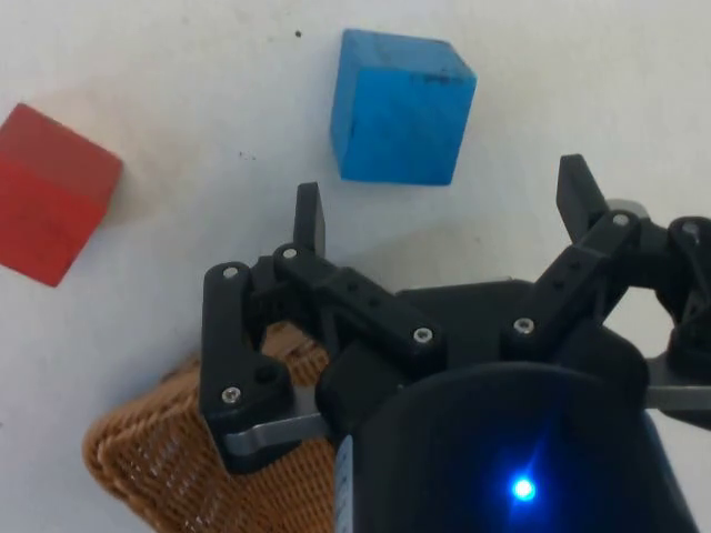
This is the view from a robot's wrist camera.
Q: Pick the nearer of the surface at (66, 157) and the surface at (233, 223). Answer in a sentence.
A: The nearer one is the surface at (66, 157).
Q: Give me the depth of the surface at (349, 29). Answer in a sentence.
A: It's about 29.9 centimeters away.
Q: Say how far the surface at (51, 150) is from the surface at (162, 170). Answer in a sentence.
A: My estimate is 5.3 centimeters.
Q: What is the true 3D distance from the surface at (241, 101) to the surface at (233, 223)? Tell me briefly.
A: Just about 6.5 centimeters.
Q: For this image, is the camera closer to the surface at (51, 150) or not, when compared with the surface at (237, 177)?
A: Yes
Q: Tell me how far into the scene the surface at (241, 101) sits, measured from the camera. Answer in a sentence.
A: It's about 31.3 centimeters away.
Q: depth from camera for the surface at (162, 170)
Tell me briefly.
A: Approximately 32.6 centimeters.
